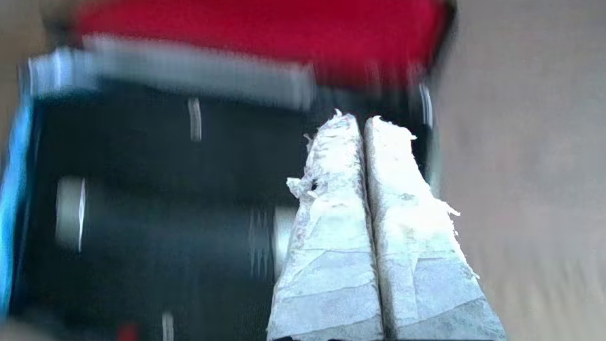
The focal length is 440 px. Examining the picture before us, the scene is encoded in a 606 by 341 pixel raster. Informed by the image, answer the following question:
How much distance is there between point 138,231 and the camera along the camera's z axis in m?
0.301

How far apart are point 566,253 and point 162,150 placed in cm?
33.9

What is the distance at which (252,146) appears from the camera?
0.288 metres

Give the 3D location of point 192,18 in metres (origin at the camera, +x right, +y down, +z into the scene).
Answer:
(-0.084, -0.116, 0.337)

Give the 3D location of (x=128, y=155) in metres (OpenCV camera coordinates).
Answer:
(-0.120, -0.010, 0.308)

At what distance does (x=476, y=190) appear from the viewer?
1.279ft

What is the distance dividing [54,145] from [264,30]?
0.571ft

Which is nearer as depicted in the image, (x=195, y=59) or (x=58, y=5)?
(x=195, y=59)

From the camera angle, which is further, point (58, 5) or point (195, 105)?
point (58, 5)

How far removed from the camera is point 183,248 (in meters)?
0.293

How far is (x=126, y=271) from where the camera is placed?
0.996 feet

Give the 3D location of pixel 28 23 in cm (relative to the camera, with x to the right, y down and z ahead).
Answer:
(-32.3, -17.3, 52.6)

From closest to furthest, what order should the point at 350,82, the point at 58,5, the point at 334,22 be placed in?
the point at 350,82 < the point at 334,22 < the point at 58,5

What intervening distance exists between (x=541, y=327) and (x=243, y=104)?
314 millimetres

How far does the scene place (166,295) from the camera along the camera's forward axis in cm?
29.7

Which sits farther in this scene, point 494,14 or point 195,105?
point 494,14

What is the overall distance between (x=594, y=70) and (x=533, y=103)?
5.7 centimetres

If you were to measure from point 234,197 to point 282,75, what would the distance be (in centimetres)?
8.4

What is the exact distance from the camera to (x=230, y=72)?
0.953 feet

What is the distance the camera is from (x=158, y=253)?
0.976 feet

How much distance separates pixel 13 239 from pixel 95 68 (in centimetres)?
13.7

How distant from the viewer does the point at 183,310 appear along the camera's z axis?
294mm

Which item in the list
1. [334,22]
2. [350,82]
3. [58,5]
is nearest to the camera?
[350,82]
